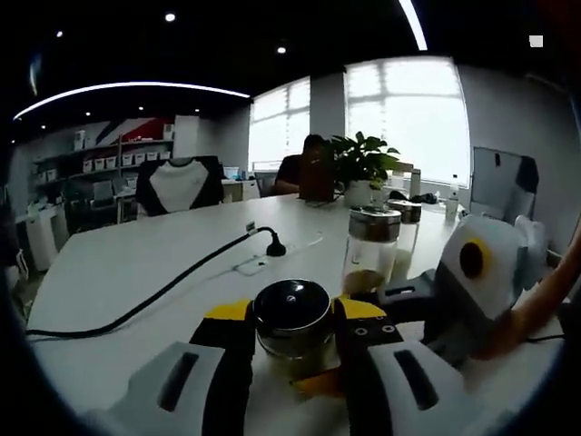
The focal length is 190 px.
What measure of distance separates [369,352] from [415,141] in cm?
258.7

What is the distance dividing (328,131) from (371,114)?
720mm

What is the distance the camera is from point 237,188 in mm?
3087

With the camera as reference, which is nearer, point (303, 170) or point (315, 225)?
point (315, 225)

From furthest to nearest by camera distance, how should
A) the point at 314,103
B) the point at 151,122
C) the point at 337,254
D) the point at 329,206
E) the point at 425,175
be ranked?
the point at 151,122 → the point at 314,103 → the point at 425,175 → the point at 329,206 → the point at 337,254

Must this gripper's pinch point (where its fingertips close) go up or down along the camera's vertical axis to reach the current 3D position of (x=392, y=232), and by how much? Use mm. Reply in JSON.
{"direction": "up", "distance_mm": 36}

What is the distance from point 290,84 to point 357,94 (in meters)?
1.42

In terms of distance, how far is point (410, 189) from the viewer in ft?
3.28

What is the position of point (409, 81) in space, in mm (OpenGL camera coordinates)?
(1497, 1802, -1724)

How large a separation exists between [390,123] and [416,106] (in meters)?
0.45

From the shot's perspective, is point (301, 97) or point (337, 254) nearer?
point (337, 254)

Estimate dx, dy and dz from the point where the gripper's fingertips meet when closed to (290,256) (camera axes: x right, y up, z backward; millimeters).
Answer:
(-9, -25, -236)

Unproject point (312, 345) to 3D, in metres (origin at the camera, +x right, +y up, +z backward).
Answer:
(0.009, -0.072, -0.089)

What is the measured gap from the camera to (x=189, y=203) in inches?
32.42

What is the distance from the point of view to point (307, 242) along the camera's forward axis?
1.418 ft

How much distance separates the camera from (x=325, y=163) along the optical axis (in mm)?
894

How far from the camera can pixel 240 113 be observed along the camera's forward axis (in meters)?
4.01

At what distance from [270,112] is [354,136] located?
1.94 meters

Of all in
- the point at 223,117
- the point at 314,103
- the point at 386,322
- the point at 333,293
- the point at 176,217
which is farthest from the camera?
the point at 223,117

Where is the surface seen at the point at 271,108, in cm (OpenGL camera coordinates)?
(-51.2, 221.0, -343.1)

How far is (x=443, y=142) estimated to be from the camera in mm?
1688

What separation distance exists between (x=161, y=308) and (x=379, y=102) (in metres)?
2.88

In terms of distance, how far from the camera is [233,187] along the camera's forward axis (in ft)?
10.21

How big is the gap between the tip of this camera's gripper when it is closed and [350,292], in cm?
9.2

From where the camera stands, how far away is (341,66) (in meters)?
2.24

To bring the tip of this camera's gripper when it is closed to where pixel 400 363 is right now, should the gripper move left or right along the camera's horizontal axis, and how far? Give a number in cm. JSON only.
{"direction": "right", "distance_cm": 3.8}

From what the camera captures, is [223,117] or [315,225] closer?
[315,225]
